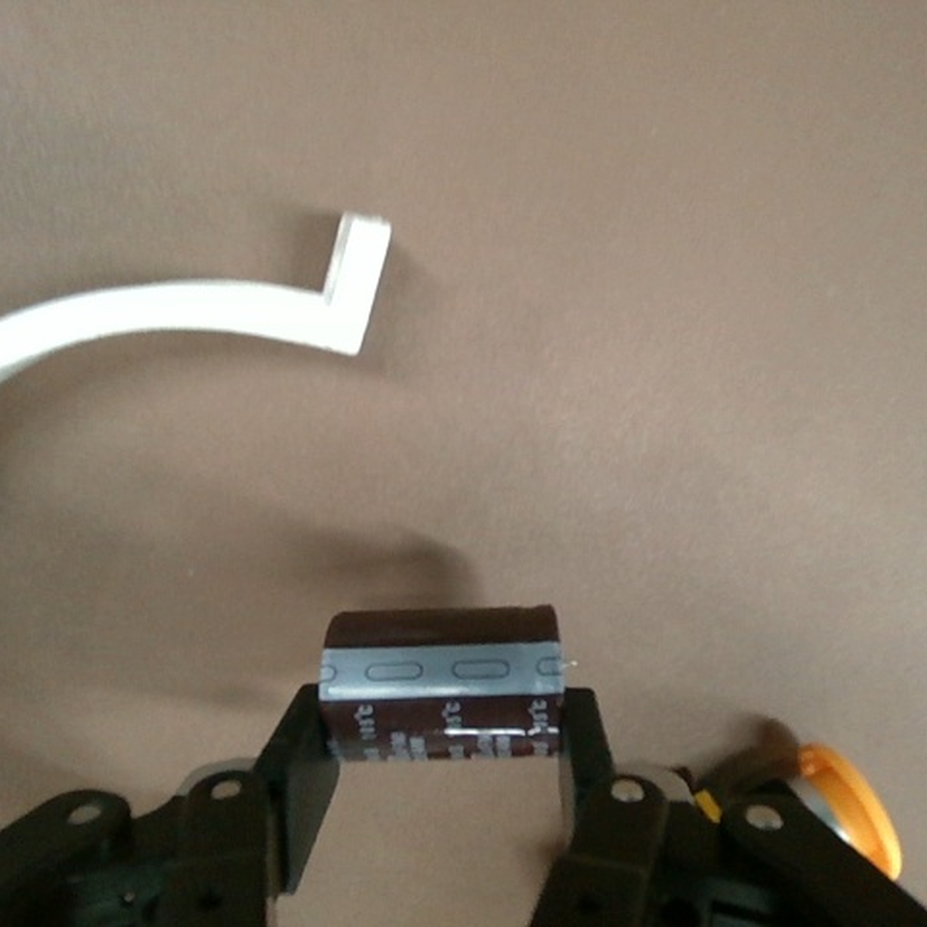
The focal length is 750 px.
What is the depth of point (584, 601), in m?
0.191
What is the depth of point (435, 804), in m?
0.190
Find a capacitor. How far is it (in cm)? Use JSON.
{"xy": [443, 690], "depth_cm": 13.8}
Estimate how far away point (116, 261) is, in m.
0.148
